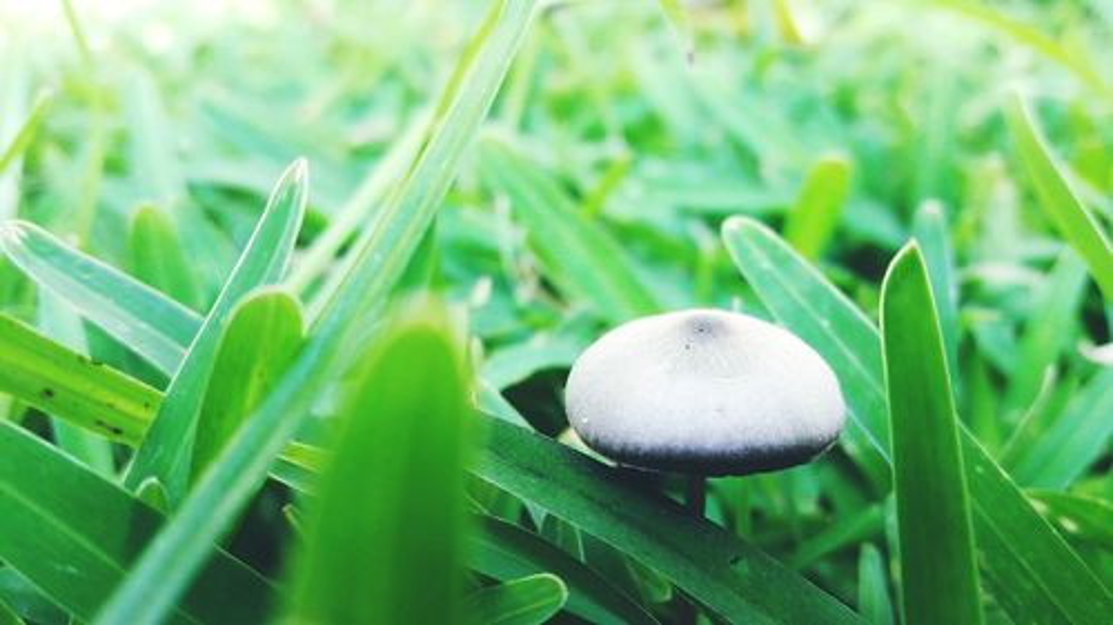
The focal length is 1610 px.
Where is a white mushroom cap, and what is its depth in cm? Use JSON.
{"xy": [704, 394], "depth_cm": 14.6}
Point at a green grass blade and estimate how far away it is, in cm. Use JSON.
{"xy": [201, 352], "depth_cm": 15.1}
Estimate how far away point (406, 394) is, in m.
0.102
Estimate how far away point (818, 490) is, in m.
0.193
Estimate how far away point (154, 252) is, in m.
0.196
